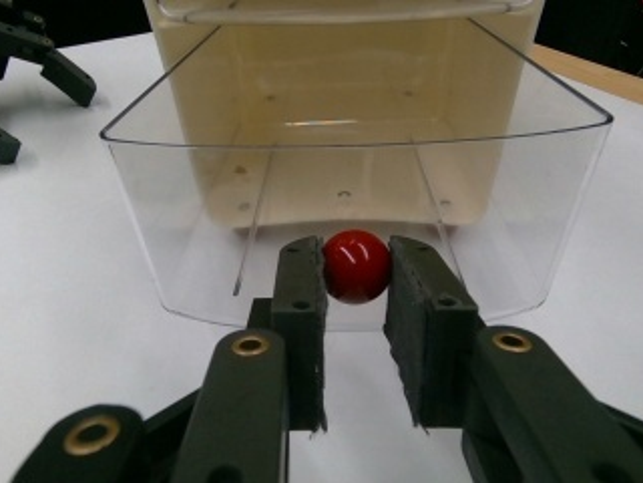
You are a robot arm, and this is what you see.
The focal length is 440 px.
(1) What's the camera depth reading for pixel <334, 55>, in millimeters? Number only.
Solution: 279
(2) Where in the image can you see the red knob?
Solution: <354, 268>
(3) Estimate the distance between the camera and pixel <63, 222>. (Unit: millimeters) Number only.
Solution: 235
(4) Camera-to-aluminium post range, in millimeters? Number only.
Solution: not in the image
